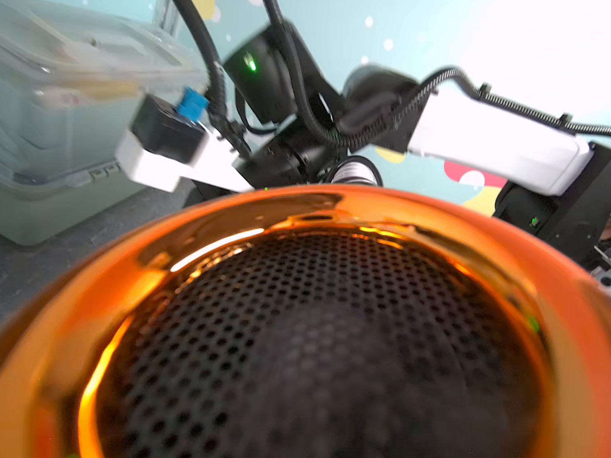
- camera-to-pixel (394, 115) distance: 227 mm
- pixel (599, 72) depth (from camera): 471 mm
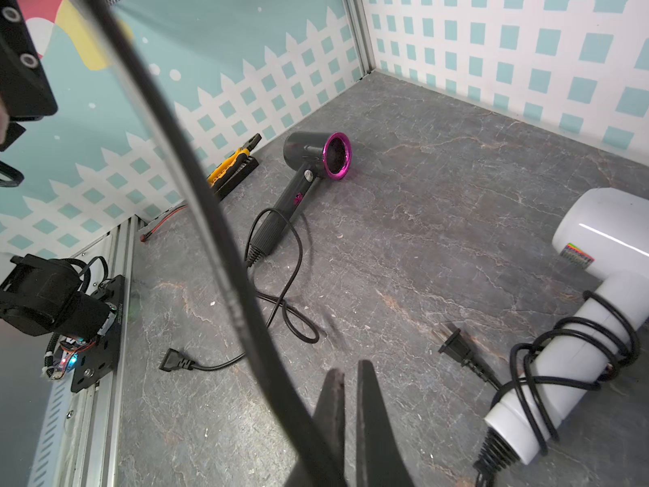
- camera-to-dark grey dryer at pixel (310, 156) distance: 465 mm
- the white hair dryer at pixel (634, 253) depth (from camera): 201 mm
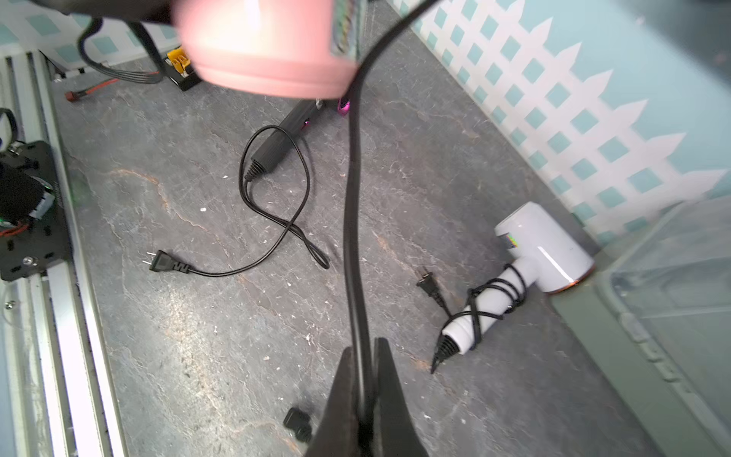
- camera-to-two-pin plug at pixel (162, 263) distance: 340 mm
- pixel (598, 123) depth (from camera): 410 mm
